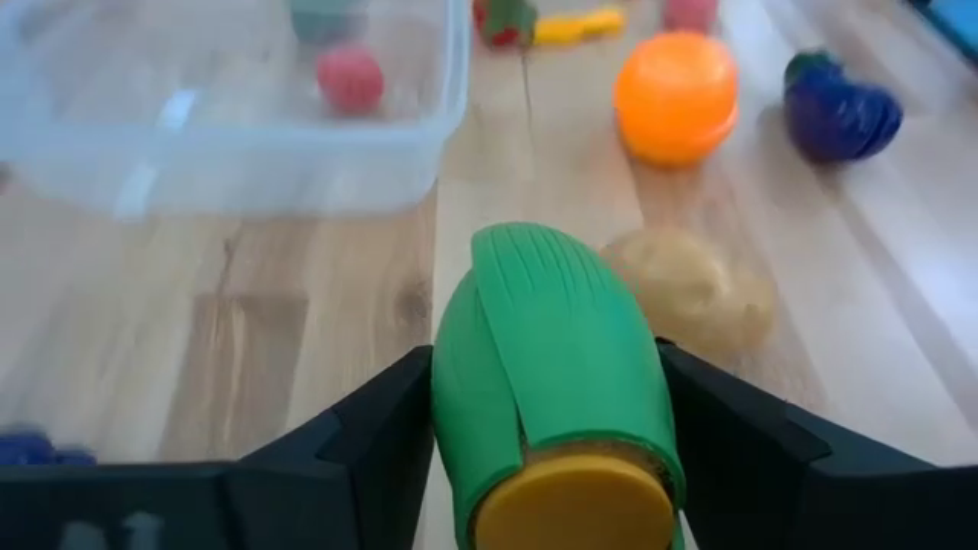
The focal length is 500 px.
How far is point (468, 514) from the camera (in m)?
0.073
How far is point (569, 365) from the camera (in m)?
0.078
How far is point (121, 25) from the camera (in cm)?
27.6
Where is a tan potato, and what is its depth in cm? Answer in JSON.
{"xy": [708, 304], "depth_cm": 14.7}
